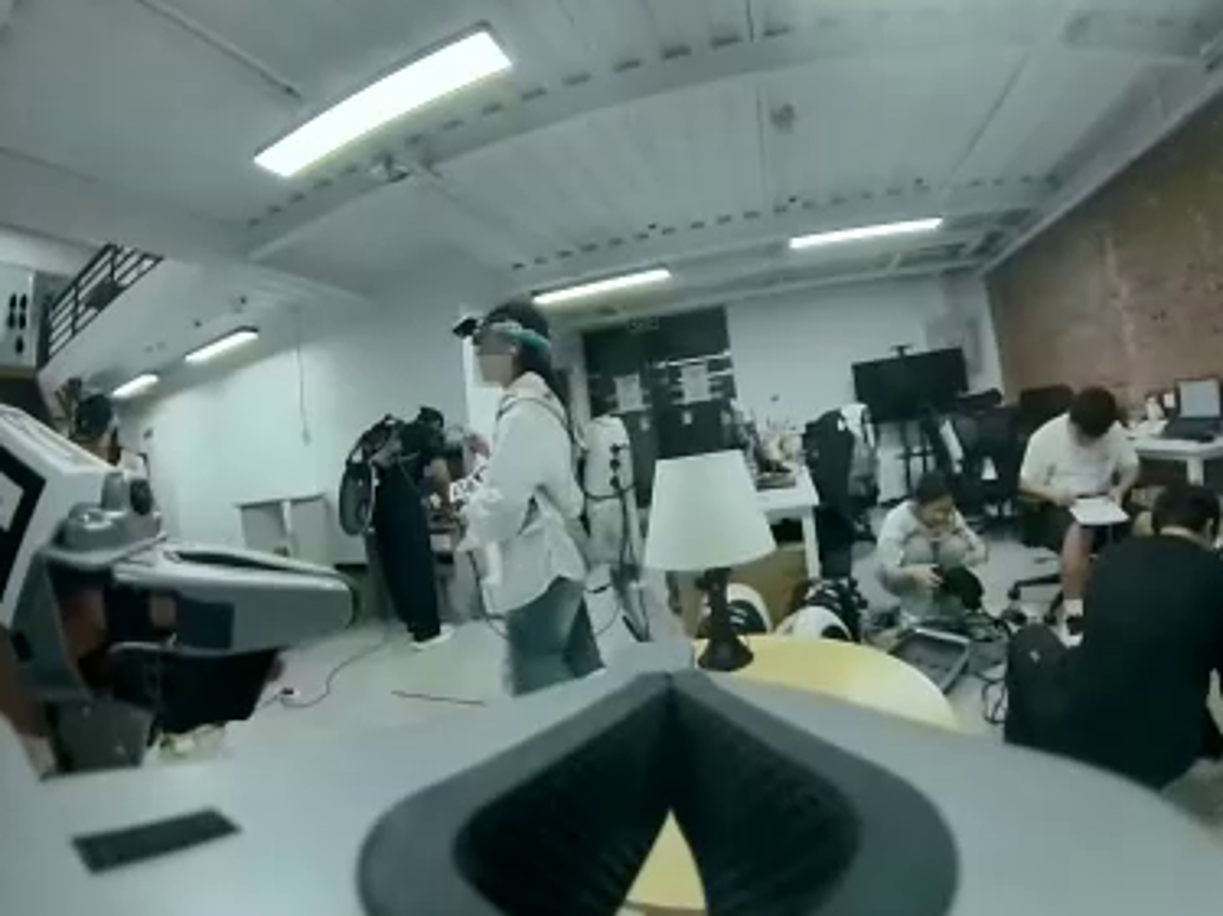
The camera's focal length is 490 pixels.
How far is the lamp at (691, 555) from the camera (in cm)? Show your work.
Real size ≈ 15.6 cm
Edge pixels: (647, 549), (744, 563)
Size in pixels = √((744 − 647)² + (563 − 549)²) = 98 px
Depth = focal length × real size / size in pixels = 490 × 15.6 / 98 = 78.0 cm
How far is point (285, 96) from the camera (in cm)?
173.0
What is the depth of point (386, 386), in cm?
399.0
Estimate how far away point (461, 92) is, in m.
2.087
